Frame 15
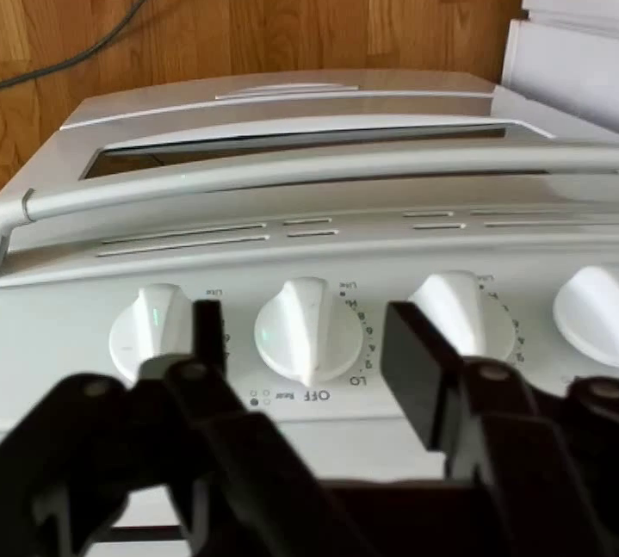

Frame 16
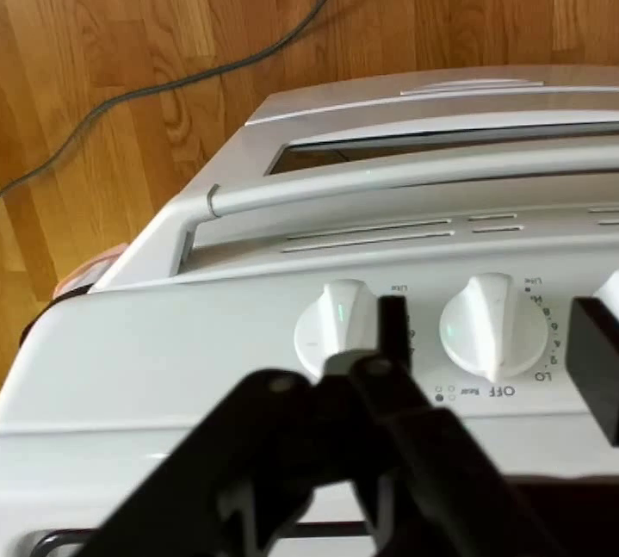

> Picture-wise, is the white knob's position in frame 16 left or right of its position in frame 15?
right
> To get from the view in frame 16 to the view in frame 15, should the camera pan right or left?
right
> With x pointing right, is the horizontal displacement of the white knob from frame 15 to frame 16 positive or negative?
positive
